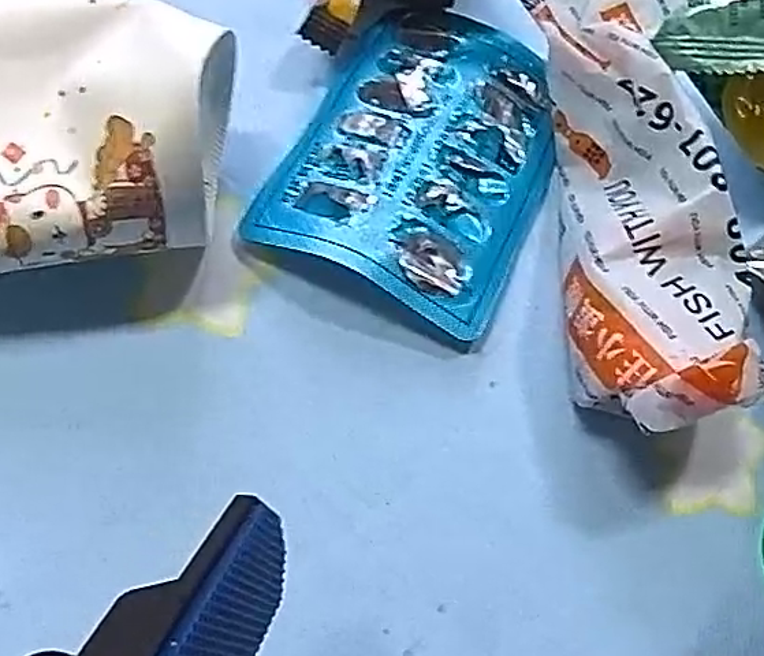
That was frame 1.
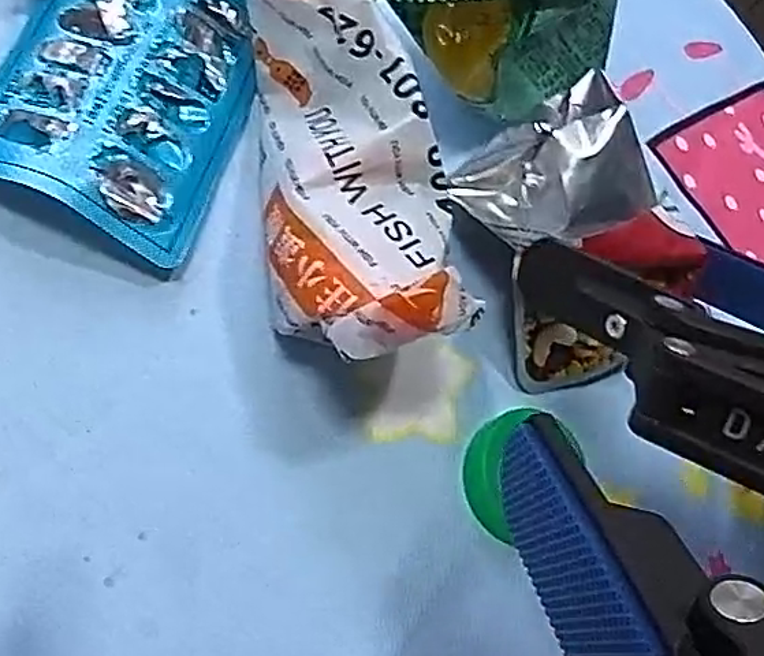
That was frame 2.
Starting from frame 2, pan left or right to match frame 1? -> left
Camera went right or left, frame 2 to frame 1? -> left
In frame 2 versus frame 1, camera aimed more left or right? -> right
